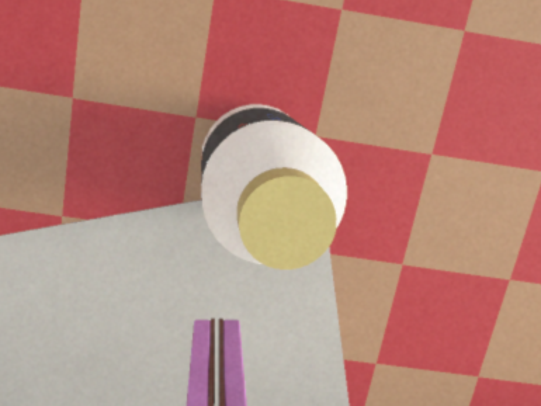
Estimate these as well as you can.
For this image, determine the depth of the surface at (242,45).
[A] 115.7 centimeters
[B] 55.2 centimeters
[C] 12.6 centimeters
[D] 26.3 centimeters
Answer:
D
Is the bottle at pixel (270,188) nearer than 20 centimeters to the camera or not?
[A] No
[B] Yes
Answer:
B
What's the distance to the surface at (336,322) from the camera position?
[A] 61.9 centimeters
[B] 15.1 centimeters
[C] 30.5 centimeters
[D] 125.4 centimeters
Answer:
C
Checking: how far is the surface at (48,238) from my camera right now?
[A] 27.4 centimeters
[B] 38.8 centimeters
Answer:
A
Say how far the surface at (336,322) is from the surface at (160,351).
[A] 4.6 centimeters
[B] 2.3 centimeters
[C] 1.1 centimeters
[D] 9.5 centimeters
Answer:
D
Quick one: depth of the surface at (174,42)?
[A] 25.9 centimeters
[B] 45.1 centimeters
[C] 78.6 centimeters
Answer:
A
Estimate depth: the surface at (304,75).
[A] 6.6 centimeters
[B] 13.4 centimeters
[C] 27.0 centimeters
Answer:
C
